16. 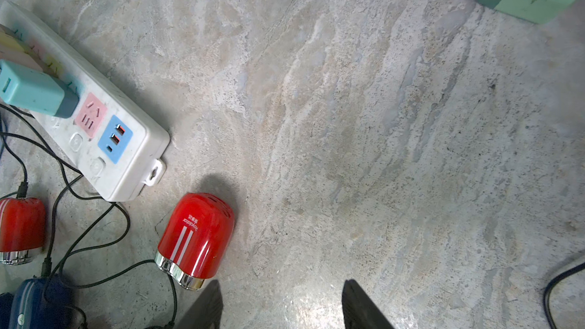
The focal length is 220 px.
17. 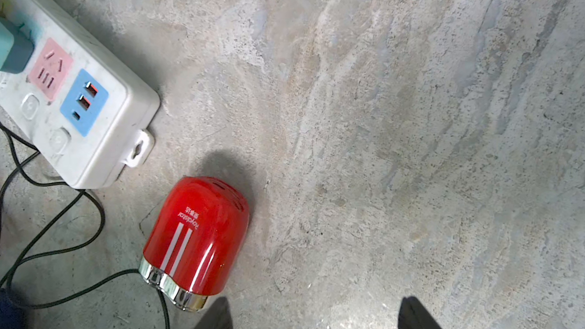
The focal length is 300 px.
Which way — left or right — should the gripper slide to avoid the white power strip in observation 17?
Right.
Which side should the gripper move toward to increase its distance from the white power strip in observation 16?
Right.
